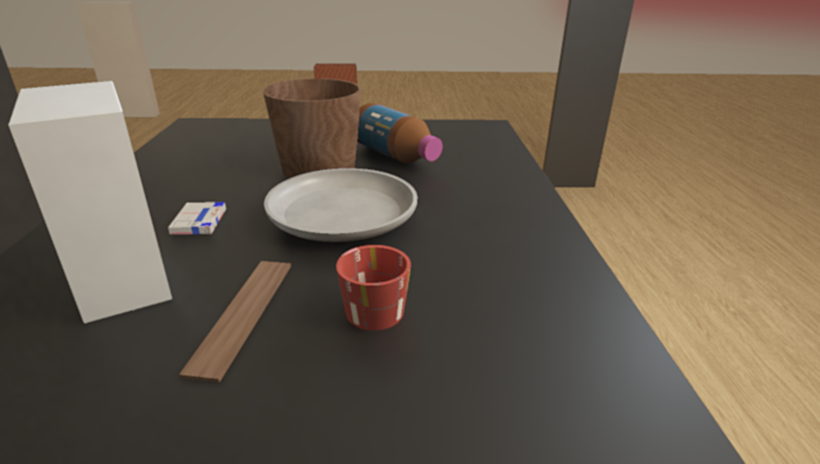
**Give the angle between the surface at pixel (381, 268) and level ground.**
approx. 84 deg

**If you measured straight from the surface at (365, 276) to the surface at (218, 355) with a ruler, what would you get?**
approx. 0.123 m

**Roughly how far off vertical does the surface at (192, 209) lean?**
approx. 90 deg

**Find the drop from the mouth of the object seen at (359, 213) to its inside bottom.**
approx. 0.017 m

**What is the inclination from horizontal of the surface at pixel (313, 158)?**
approx. 83 deg

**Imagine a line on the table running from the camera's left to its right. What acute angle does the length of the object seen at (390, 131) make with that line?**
approx. 49 deg

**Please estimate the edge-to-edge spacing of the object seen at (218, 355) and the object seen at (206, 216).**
approx. 0.083 m

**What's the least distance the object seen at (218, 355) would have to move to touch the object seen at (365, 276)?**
approx. 0.064 m

